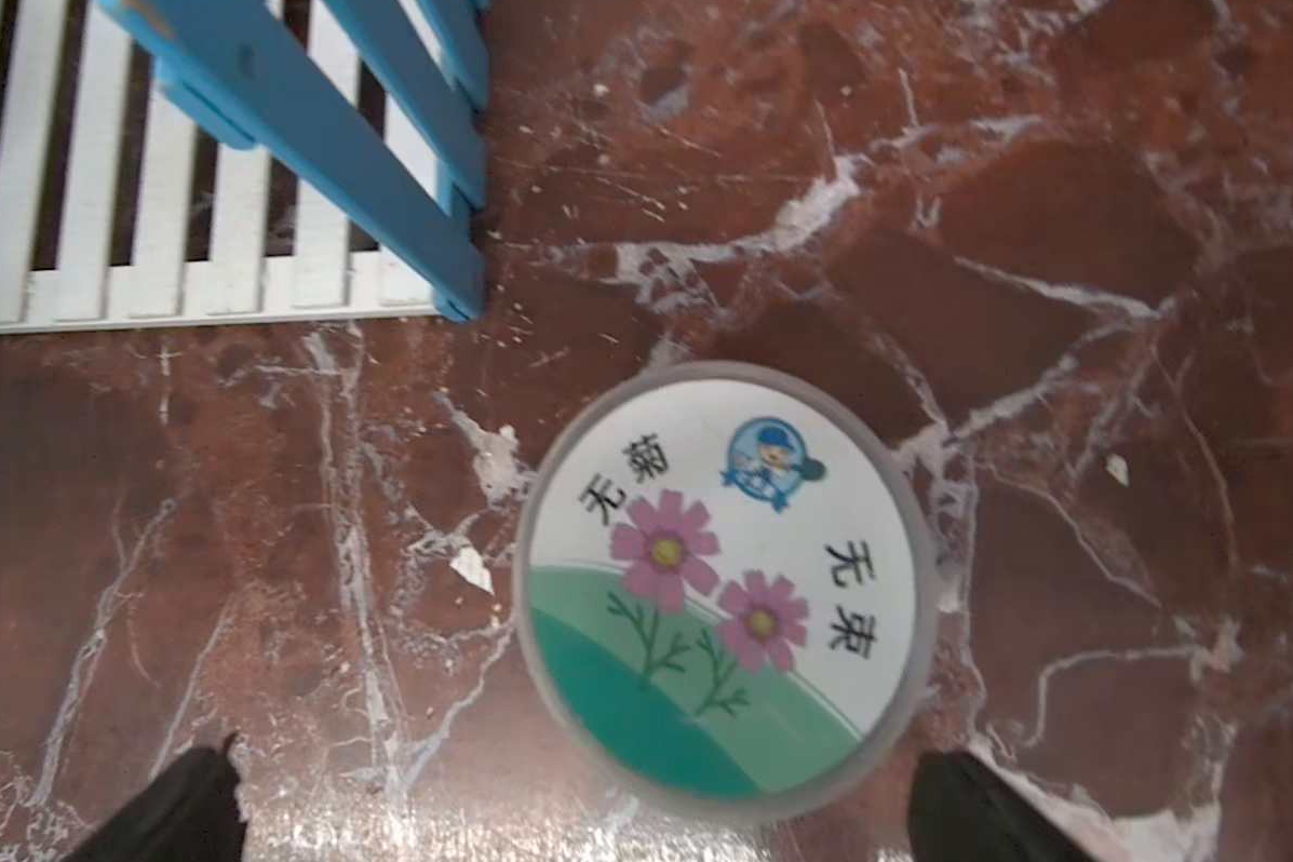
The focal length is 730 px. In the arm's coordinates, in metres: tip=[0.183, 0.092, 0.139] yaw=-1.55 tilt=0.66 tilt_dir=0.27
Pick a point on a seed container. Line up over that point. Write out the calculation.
Seed container: pixel (724, 582)
Going straight down, the gripper lands at: (626, 683)
Offset right in the picture: about 0.019 m
Offset up in the picture: about 0.019 m
Picture right, in the arm's axes = (cos(yaw), sin(yaw)) = (cos(-1.55), sin(-1.55)) = (0.021, -1.000)
Picture up, in the arm's axes = (-sin(yaw), cos(yaw)) = (1.000, 0.021)
Move = offset right * picture right + offset up * picture up = 0.019 * (0.021, -1.000) + 0.019 * (1.000, 0.021) = (0.019, -0.019) m
Goal = tip + move = (0.183, 0.092) + (0.019, -0.019) = (0.202, 0.073) m
Length of the move = sqrt(0.019^2 + (-0.019)^2) = 0.027 m
Already lined up (within 0.02 m)? 0.027 >= 0.02, so no
